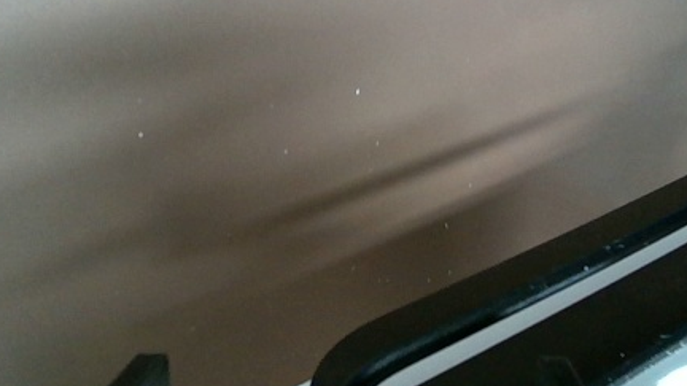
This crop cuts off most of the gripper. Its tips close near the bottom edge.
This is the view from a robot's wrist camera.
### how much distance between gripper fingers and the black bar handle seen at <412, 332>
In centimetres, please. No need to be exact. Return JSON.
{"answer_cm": 3}

